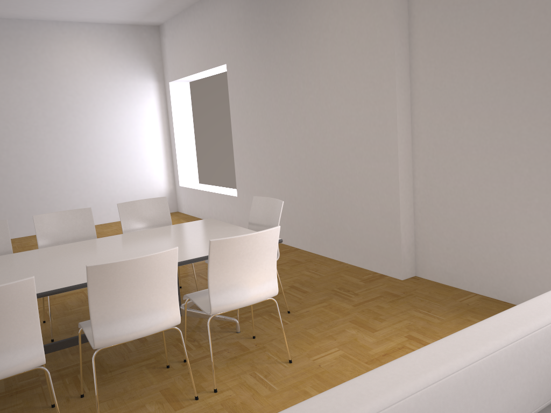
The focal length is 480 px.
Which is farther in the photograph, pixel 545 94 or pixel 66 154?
pixel 66 154

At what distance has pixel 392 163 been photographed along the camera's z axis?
4.42m

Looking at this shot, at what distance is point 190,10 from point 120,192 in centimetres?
344

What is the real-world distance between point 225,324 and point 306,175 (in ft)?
7.58

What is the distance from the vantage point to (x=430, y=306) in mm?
3861

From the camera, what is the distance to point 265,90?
607 cm

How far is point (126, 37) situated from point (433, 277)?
22.5 ft

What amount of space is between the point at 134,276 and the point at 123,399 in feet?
2.89

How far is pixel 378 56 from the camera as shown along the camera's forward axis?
14.4 ft

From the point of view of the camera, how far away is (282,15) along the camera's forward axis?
218 inches

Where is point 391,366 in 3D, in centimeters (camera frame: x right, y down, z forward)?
(32, 47, 131)

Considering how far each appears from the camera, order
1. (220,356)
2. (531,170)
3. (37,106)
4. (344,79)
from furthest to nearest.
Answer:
(37,106) > (344,79) > (531,170) > (220,356)

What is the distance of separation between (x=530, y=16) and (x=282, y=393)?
3.04 metres

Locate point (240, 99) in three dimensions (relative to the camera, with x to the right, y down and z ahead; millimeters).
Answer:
(-483, -1348, 6640)

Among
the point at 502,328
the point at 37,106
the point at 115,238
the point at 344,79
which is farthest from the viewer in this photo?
the point at 37,106

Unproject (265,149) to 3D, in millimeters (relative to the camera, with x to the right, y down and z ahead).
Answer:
(-138, -616, 6284)

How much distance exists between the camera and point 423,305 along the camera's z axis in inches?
153

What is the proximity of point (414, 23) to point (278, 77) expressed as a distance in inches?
77.2

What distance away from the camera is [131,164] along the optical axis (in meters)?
8.78

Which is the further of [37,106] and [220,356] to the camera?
[37,106]

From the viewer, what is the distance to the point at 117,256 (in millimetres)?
3282

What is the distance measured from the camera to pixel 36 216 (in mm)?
4032

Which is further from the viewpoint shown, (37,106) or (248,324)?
(37,106)
